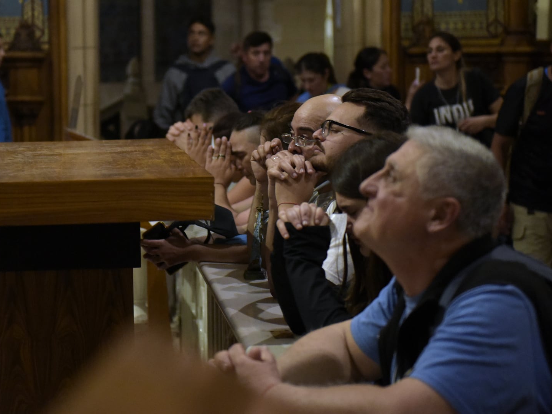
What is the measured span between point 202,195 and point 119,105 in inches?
501

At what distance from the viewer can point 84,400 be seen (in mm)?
1028

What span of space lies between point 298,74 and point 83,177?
180 inches

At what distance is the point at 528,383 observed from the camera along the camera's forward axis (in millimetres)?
1291

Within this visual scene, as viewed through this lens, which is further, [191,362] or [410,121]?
[410,121]

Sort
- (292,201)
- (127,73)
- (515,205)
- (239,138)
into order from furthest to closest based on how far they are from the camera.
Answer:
(127,73) > (515,205) > (239,138) > (292,201)

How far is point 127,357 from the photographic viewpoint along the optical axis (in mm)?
1042

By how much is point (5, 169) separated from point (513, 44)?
6.00m

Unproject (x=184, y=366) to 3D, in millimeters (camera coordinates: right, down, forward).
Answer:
(-103, 179, 1053)

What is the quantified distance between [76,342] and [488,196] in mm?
893

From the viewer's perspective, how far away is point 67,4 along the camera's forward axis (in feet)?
23.7

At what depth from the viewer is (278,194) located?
7.44 feet

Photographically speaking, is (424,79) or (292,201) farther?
(424,79)

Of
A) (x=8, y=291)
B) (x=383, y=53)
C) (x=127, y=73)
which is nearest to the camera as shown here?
(x=8, y=291)

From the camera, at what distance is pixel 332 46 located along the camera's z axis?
29.8ft

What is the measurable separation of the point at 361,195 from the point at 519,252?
459 mm

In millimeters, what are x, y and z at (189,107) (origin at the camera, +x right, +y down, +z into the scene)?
(-438, -502, 4723)

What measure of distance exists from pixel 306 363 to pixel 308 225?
0.50 metres

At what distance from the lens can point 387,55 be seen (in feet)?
23.3

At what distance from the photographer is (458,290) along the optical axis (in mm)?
1362

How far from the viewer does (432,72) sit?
286 inches

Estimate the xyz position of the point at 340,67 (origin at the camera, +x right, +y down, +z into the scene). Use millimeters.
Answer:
(540, -1169, 7828)

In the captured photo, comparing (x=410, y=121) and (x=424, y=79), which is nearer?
(x=410, y=121)
